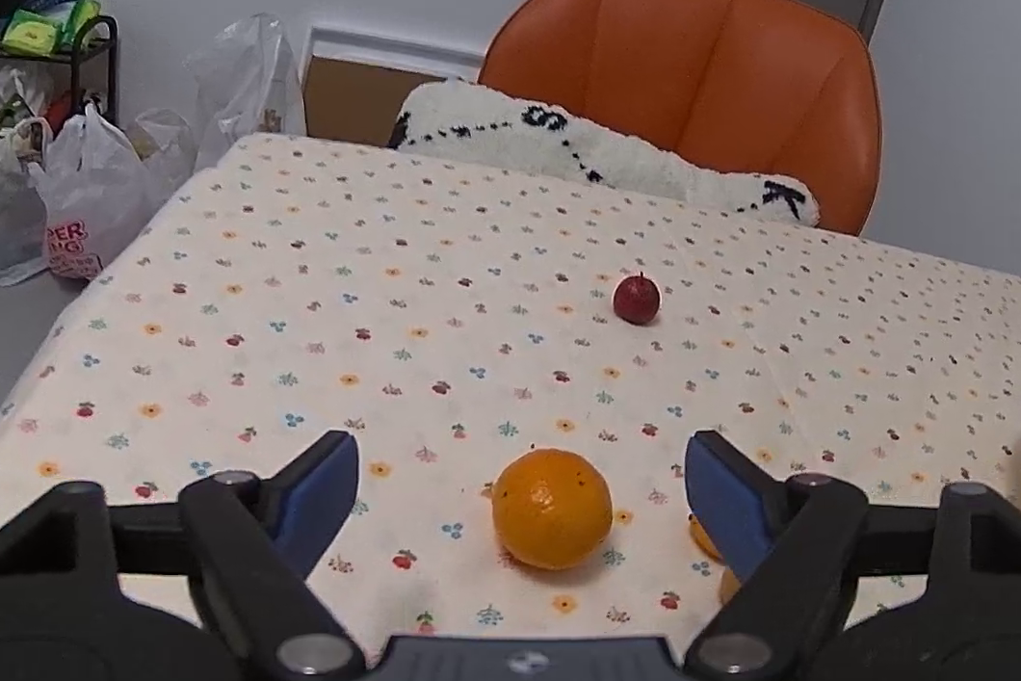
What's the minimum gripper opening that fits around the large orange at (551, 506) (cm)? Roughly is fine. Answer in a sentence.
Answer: The large orange at (551, 506) has a width of 4 centimetres.
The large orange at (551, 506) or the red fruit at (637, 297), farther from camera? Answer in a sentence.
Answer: Between the large orange at (551, 506) and the red fruit at (637, 297), the one lying at greater depth is the red fruit.
